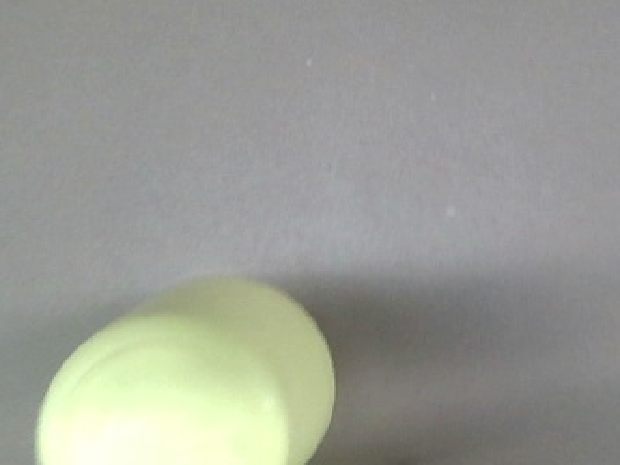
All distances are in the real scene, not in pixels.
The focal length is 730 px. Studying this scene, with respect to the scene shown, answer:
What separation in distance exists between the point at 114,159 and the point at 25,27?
2.12 inches

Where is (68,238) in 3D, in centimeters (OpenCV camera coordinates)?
(-8.1, 0.2, 25.3)

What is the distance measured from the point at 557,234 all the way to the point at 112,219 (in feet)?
0.50

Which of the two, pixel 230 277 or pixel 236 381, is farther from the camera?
pixel 230 277

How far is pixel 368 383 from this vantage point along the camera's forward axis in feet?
0.81

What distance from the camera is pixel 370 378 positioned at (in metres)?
0.25

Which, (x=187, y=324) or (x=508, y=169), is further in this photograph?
(x=508, y=169)

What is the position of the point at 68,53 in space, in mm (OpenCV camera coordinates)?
(-81, -60, 257)

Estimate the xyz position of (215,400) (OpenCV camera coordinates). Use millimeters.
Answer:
(-20, 37, 158)

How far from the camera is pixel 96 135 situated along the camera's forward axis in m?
0.26

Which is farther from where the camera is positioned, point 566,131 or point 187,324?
point 566,131

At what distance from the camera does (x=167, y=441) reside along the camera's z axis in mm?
158

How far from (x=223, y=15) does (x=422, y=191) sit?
0.09 meters

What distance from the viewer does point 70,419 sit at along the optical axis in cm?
16.1

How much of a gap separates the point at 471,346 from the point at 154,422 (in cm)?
12.5

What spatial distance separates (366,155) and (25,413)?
144mm

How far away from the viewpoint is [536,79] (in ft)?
0.82

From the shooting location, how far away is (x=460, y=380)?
0.24 meters

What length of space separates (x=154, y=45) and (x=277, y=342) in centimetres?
12.3

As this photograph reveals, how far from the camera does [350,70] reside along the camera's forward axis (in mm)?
253

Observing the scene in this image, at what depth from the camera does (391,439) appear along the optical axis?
244 millimetres
